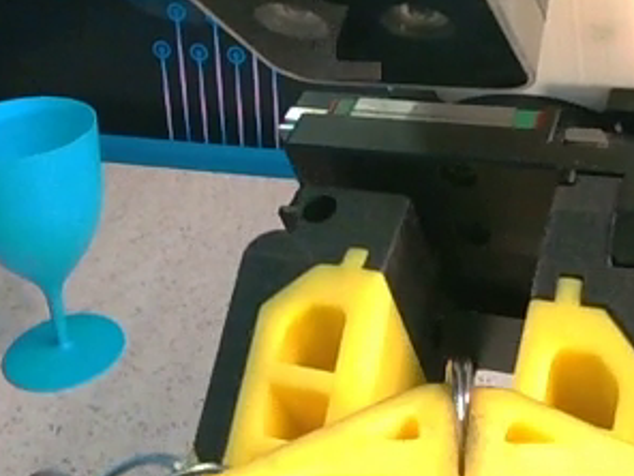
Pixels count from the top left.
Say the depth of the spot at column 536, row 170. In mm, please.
129 mm.
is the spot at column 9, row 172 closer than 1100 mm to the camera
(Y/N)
Y.
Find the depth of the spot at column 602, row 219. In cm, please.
11.9 cm.
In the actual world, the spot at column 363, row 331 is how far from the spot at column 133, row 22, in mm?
734 mm.
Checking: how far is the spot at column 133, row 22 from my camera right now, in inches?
31.7 in.
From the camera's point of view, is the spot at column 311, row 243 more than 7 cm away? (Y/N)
Y.
